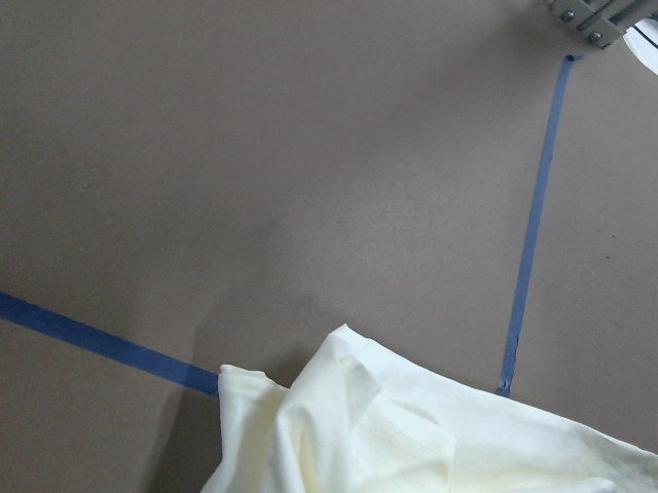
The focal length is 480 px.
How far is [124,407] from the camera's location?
215 mm

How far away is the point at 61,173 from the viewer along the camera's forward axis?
22.9cm

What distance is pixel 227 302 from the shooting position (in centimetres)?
24.4

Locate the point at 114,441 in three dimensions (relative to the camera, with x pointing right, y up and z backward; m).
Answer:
(-0.095, -0.085, -0.210)

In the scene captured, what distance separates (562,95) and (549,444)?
269 mm

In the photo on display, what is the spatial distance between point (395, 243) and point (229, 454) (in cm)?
15.0

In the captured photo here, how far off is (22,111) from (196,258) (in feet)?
0.35

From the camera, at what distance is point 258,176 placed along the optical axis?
0.27 meters

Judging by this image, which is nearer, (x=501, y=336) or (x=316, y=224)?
(x=316, y=224)

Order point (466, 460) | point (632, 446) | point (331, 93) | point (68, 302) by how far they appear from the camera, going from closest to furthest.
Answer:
point (68, 302)
point (466, 460)
point (331, 93)
point (632, 446)

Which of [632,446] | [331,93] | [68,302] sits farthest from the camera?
[632,446]

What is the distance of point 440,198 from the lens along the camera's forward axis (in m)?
0.31

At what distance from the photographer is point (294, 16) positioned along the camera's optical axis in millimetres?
303

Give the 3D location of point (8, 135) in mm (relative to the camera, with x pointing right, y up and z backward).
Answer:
(-151, 54, -224)

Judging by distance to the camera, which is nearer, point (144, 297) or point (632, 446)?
point (144, 297)

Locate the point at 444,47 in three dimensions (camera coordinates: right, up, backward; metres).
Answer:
(0.084, 0.147, -0.348)

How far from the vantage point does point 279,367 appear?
9.66 inches

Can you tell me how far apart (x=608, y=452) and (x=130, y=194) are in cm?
33.3

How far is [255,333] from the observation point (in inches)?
9.64

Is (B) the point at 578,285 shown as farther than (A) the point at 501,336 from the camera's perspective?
Yes

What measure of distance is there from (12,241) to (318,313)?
149mm

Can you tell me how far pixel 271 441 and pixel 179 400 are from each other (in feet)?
0.16

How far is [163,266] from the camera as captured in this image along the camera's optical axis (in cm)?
23.6
